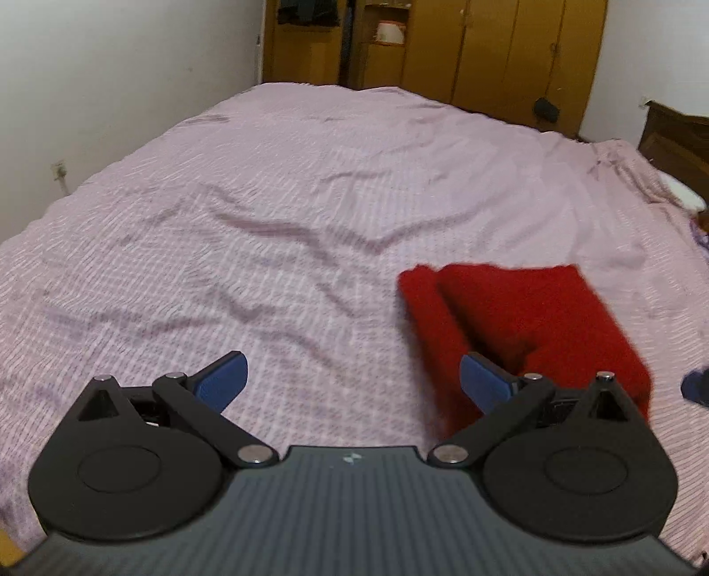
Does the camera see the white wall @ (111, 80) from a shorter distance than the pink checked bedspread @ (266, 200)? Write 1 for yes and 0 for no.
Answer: 0
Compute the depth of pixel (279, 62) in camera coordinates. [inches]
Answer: From the look of it, pixel (279, 62) is 110 in from the camera.
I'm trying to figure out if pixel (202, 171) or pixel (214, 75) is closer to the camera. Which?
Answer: Looking at pixel (202, 171) and pixel (214, 75), what sits nearer the lens is pixel (202, 171).
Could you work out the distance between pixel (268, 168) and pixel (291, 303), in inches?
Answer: distance from pixel (268, 168) to pixel (291, 303) is roughly 13 in
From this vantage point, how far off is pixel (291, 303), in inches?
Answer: The camera is separated from pixel (291, 303) by 13 in.
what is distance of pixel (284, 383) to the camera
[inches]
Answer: The camera sees pixel (284, 383) at a depth of 11 in.
